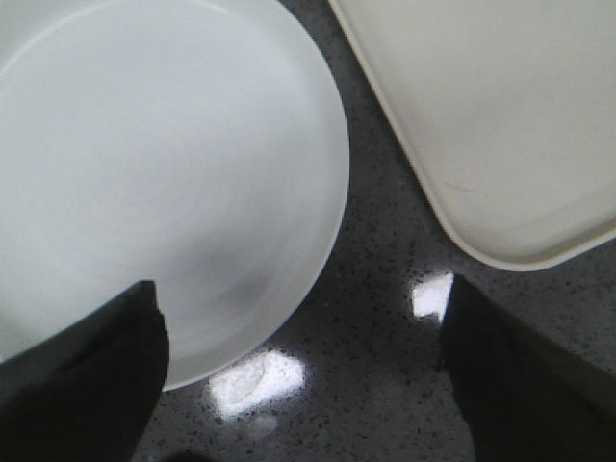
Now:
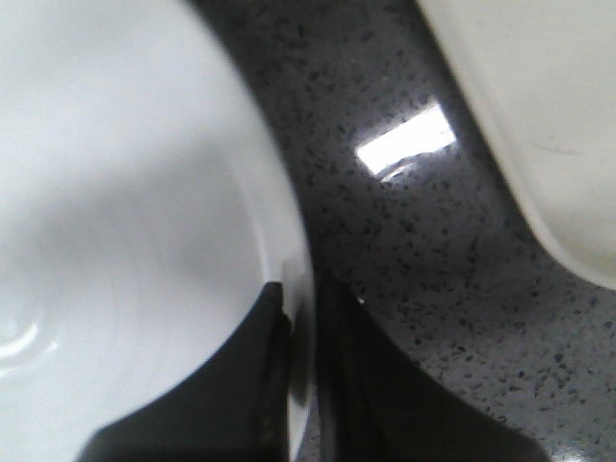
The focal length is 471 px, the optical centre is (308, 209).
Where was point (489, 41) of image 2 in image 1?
[422, 126]
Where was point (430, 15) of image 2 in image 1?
[391, 111]
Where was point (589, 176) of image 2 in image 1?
[482, 205]
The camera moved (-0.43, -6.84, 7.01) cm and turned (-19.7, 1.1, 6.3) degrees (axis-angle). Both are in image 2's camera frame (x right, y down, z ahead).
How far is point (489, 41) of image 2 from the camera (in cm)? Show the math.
In image 1: (422, 126)
Lens distortion: small
Corrected for the turn = (422, 126) rotated by (19.7, -1.1, -6.3) degrees = (407, -72)
Shift in y = -72 - 41 = -113 px
Pixels from centre = -72 - 209 = -281 px
Depth = (focal length * move down - pixels from centre * move ahead) / shift = (471 * (-6.84) - (-281) * 7.01) / (-113) = (-3221.64 - (-1969.81)) / (-113) = -1251.83 / (-113) = 11.1 cm
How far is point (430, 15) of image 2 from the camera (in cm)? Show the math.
In image 1: (391, 111)
Lens distortion: small
Corrected for the turn = (391, 111) rotated by (19.7, -1.1, -6.3) degrees = (371, -88)
Shift in y = -88 - 15 = -103 px
Pixels from centre = -88 - 209 = -297 px
Depth = (focal length * move down - pixels from centre * move ahead) / shift = (471 * (-6.84) - (-297) * 7.01) / (-103) = (-3221.64 - (-2081.97)) / (-103) = -1139.67 / (-103) = 11.1 cm
